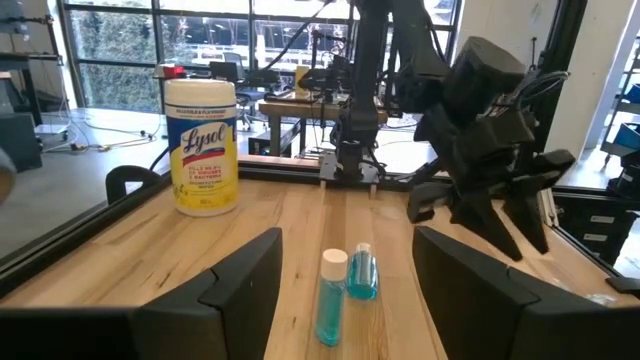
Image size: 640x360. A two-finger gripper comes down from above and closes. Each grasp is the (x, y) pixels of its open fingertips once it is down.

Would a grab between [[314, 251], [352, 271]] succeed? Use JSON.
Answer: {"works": false, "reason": "misses"}

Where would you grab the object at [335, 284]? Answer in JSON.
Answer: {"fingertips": [[308, 282], [356, 287]]}

